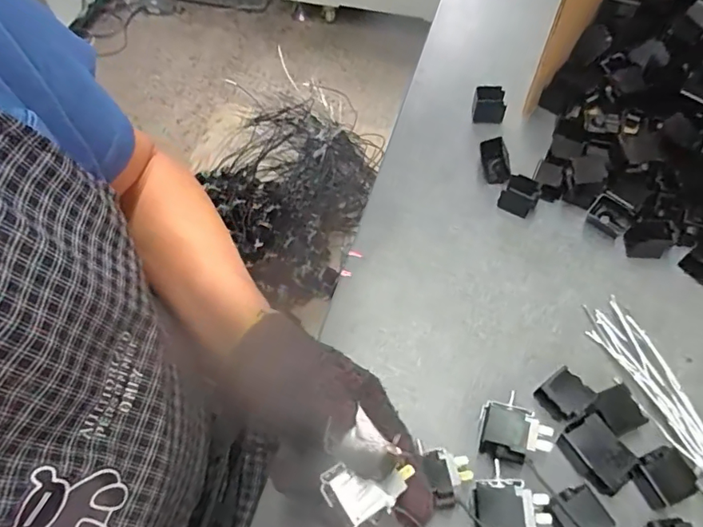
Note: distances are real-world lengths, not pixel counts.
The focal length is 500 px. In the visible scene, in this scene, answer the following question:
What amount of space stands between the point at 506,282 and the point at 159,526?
390 mm

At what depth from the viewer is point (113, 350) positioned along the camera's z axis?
11.43 inches

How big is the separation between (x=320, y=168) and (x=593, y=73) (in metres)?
0.828

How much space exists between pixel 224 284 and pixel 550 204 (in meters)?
0.383

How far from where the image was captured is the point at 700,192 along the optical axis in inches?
20.56

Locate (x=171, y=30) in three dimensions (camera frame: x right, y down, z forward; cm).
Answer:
(-76.3, -98.6, 212.9)

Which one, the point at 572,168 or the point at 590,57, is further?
the point at 590,57

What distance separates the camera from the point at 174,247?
0.412 metres

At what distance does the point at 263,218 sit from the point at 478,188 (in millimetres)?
756

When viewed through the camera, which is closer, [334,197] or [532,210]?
[532,210]

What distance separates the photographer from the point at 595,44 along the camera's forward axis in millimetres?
640

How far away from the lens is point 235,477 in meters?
0.455

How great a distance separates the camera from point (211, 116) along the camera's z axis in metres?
1.768

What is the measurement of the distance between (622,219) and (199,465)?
1.603 feet

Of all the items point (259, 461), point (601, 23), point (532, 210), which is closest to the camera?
point (259, 461)

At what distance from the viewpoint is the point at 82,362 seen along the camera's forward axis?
10.52 inches

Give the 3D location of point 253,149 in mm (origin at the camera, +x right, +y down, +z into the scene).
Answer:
(-243, -283, 1250)

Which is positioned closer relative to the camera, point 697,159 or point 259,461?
point 259,461

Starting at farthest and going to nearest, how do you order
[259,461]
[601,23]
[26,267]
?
[601,23], [259,461], [26,267]

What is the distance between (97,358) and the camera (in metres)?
0.278

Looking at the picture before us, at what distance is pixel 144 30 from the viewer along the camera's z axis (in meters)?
2.123

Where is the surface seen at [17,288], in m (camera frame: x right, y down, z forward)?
(-0.153, 0.012, 0.231)

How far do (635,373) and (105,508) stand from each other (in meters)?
0.442
